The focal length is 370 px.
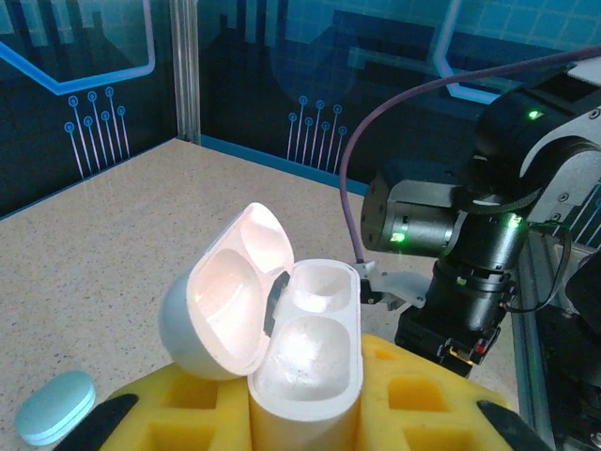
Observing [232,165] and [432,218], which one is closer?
[432,218]

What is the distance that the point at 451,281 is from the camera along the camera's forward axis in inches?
11.48

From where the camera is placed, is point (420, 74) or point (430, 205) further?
point (420, 74)

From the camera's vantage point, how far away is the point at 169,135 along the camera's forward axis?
83.0 centimetres

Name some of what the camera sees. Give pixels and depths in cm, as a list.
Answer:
- pale blue oval case [55, 407]: 30.0 cm

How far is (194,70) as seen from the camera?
0.784m

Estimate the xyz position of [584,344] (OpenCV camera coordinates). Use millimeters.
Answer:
(308, 129, 392)

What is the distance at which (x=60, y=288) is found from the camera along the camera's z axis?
0.433 metres

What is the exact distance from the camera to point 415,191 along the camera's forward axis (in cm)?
25.1

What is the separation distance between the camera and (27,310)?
40.3 cm

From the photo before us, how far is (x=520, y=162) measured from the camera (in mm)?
229

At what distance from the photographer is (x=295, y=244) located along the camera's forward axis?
55.5 centimetres

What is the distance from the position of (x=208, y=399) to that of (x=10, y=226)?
1.957ft

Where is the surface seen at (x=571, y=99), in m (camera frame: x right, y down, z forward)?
(0.170, -0.079, 0.227)

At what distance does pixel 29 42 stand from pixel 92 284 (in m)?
0.359

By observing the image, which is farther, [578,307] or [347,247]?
[347,247]

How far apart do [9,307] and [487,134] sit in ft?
1.658

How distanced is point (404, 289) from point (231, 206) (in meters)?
0.367
